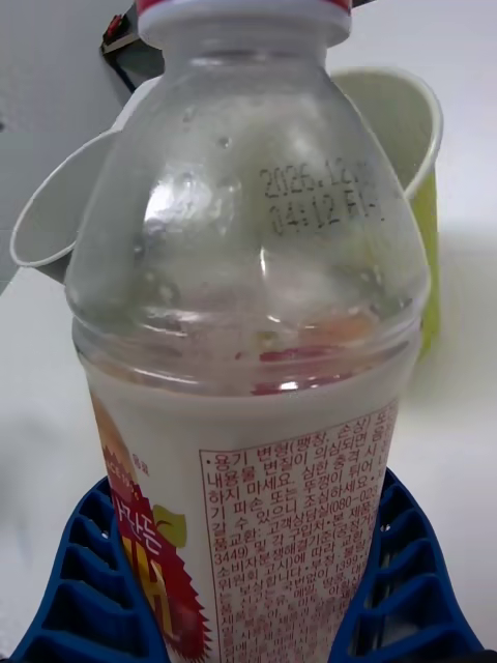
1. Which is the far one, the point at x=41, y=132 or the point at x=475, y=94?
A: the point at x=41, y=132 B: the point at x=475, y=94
A
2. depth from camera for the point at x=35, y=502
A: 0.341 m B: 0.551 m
B
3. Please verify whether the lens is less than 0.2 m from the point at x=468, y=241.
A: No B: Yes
A
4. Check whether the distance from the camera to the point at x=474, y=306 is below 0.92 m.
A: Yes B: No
A
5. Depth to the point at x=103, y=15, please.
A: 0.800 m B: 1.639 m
B
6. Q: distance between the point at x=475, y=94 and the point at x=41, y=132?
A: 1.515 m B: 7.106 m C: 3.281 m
A
